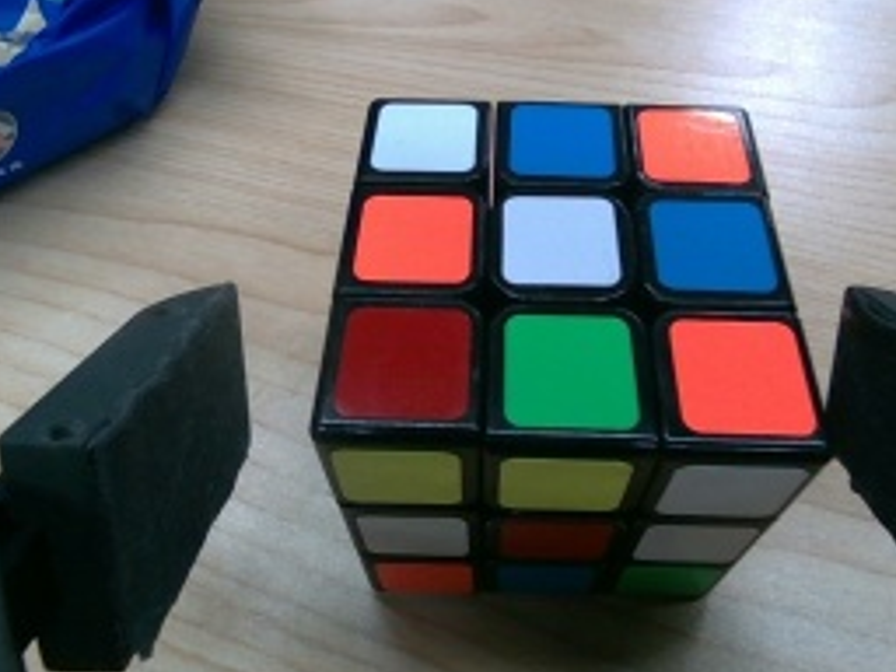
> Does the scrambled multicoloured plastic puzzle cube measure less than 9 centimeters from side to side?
Yes
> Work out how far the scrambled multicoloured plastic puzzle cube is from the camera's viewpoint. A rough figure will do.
Roughly 7 centimeters
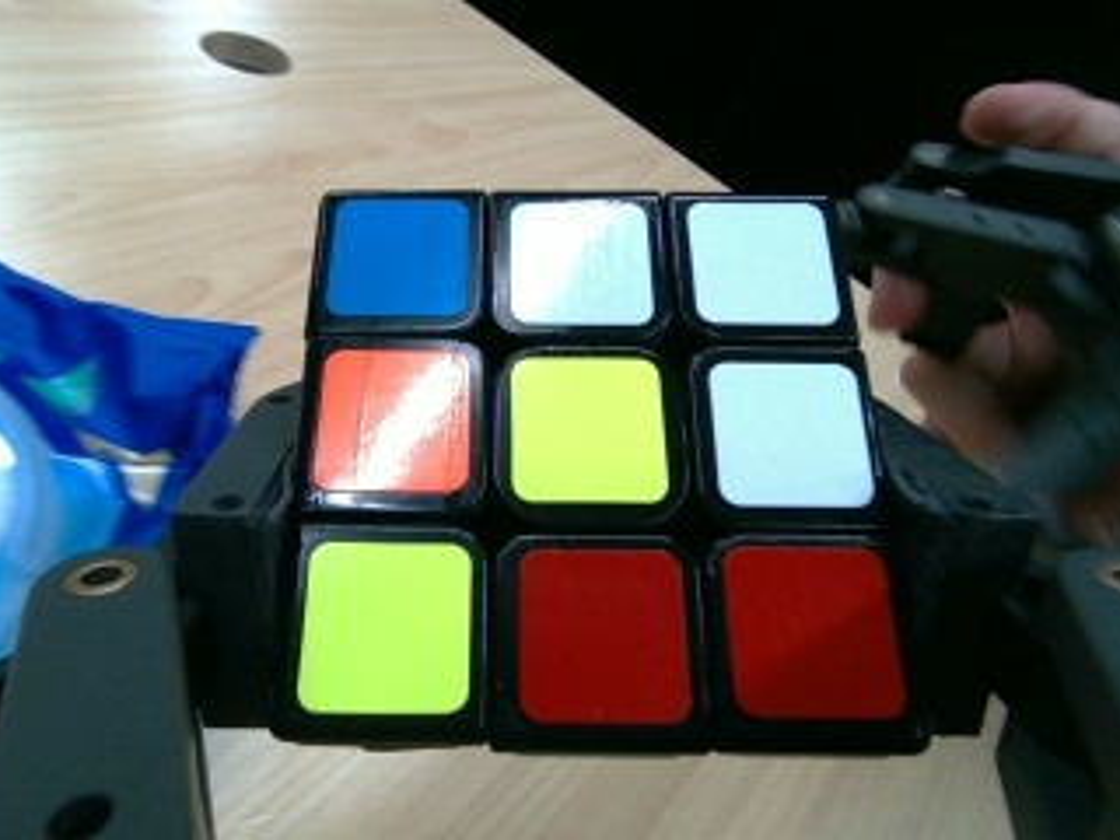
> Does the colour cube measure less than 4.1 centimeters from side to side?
No
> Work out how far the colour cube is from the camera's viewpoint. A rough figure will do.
Roughly 8 centimeters
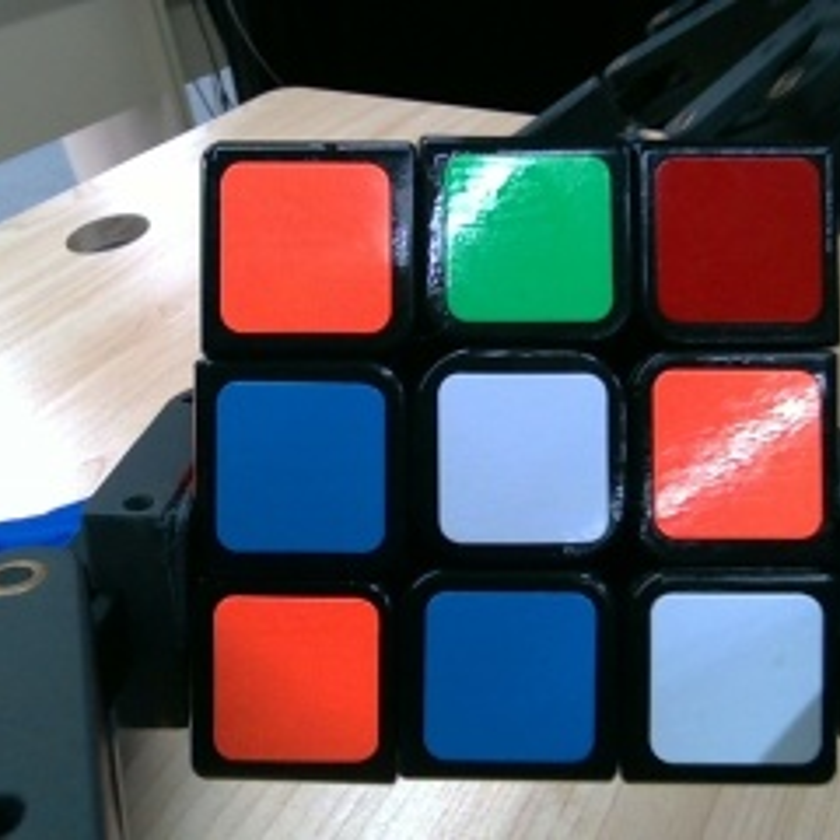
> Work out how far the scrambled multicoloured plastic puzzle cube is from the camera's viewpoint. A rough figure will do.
Roughly 7 centimeters
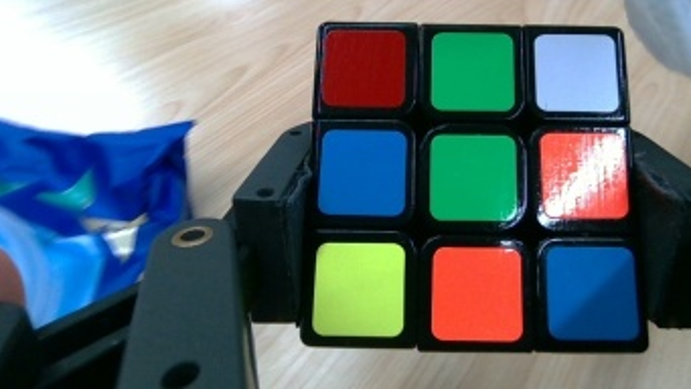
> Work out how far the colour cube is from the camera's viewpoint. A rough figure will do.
Roughly 8 centimeters
